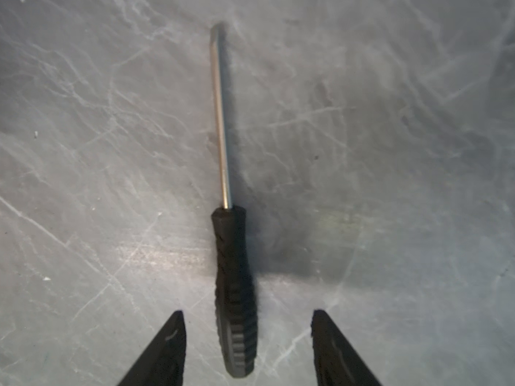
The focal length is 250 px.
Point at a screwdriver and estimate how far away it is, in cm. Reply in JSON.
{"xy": [236, 306], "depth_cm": 10.9}
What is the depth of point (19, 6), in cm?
10.3
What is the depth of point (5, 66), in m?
0.11
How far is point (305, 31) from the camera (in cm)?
10.0
